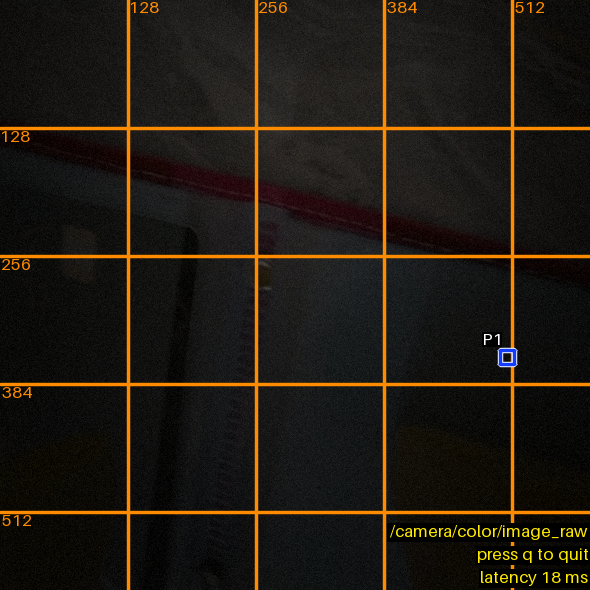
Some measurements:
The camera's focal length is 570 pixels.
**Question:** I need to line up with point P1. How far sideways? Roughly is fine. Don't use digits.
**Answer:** four centimetres right

